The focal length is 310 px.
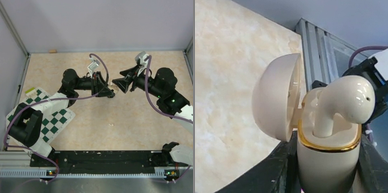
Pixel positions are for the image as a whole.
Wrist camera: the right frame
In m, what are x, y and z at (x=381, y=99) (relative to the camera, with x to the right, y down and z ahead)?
(0.141, 0.006, 0.470)

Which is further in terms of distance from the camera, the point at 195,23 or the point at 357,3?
the point at 357,3

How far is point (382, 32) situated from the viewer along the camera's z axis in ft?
2.724

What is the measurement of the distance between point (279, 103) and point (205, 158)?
1.090 feet

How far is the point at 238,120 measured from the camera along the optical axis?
1.568ft

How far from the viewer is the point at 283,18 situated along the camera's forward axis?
0.786 m

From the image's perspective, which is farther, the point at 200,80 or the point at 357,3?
the point at 357,3

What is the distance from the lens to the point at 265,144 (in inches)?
18.80

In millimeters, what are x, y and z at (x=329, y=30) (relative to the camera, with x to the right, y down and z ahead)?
(102, -176, 818)

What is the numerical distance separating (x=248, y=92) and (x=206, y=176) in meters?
0.174

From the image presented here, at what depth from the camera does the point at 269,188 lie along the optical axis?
8.3 centimetres

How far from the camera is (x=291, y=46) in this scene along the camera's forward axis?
683mm

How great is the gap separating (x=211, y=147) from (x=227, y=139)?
2.8 cm

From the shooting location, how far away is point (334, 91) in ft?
0.312

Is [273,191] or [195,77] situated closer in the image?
[273,191]

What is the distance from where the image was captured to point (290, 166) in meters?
0.105

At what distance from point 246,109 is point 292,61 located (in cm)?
39.4
